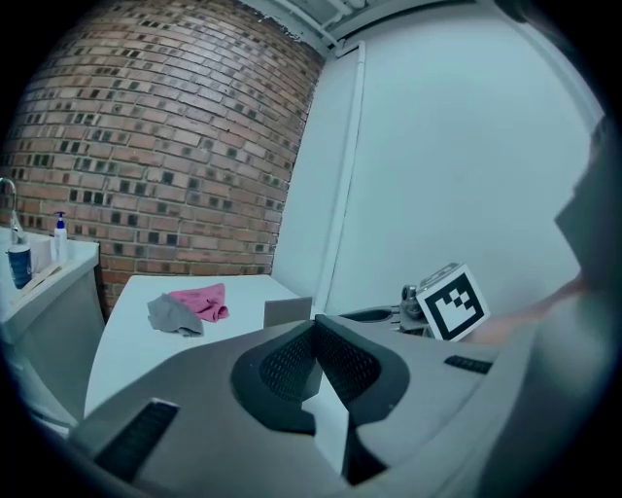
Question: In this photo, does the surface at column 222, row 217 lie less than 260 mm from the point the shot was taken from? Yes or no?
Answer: No

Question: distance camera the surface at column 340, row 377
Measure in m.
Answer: 0.074 m

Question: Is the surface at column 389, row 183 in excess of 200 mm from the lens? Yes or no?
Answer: Yes

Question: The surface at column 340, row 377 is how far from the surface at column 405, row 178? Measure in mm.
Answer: 509 mm

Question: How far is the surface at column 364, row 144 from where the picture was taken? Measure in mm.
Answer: 480 mm

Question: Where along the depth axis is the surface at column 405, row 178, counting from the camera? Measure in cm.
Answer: 38.3 cm

